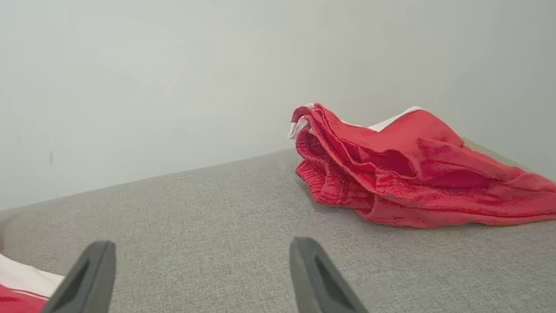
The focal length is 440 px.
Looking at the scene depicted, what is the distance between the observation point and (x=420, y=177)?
0.310 m

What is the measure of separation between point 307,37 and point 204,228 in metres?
0.374

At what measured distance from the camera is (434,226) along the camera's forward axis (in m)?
0.311

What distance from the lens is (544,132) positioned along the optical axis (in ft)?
2.500

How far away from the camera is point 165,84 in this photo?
59.7 cm

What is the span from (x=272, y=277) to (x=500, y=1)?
581 mm

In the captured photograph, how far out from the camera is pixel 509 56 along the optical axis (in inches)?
27.87

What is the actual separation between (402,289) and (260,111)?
0.419m

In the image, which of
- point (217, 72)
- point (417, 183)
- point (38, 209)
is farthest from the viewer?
point (217, 72)

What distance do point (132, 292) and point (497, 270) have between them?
227mm

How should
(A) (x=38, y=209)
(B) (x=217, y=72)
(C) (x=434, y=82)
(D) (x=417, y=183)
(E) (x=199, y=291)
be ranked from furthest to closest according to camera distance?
1. (C) (x=434, y=82)
2. (B) (x=217, y=72)
3. (A) (x=38, y=209)
4. (D) (x=417, y=183)
5. (E) (x=199, y=291)

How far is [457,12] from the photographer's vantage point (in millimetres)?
670

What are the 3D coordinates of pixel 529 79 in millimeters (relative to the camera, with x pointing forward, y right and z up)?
(726, 373, 110)

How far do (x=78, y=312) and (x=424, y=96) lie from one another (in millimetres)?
677

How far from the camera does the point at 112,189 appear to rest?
1.427 feet

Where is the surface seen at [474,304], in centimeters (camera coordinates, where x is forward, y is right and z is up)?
(24.7, 11.0, -8.3)

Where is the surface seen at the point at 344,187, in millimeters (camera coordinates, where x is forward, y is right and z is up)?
(334, 50, -23)

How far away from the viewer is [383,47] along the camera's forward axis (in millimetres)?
658

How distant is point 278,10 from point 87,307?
0.573 m

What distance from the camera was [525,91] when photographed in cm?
73.2

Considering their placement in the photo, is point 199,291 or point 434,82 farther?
point 434,82

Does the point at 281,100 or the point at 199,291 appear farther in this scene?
the point at 281,100

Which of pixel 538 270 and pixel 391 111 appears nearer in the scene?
pixel 538 270
